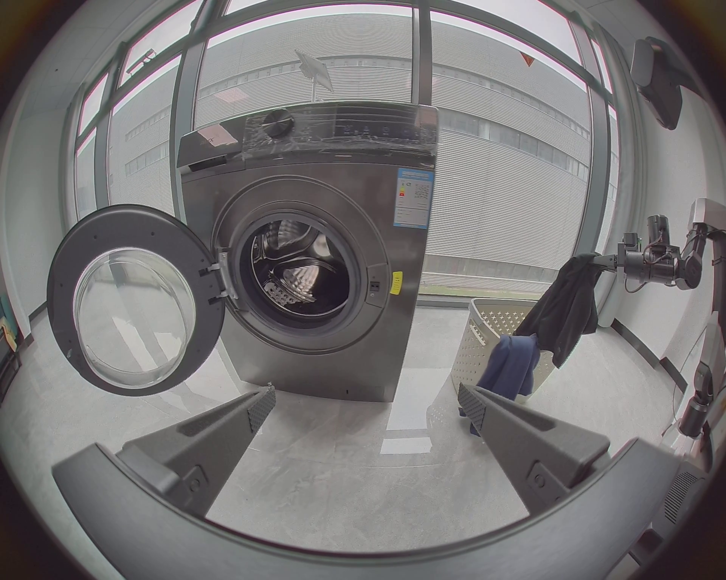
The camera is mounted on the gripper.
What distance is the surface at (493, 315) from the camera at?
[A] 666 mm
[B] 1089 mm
A

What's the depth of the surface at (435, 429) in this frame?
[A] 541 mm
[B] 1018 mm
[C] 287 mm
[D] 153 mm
A

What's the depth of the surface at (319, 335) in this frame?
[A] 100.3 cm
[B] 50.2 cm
B

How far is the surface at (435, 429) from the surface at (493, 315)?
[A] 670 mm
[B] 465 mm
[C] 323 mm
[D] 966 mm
B

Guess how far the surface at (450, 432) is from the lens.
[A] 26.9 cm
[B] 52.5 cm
B

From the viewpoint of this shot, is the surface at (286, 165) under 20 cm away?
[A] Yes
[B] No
B

